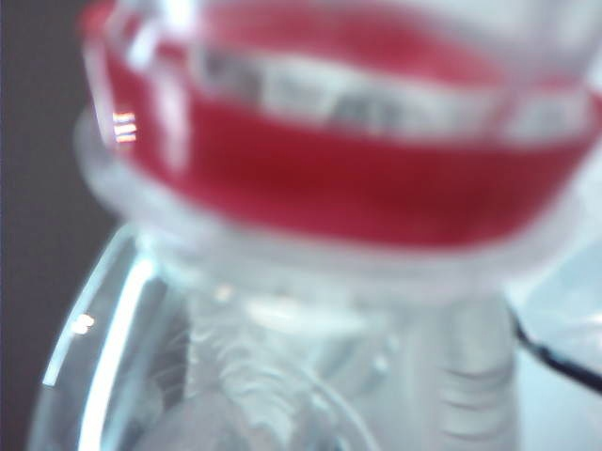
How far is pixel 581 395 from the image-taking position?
0.15 meters

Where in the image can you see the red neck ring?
(357, 188)

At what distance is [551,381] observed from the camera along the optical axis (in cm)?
16.0
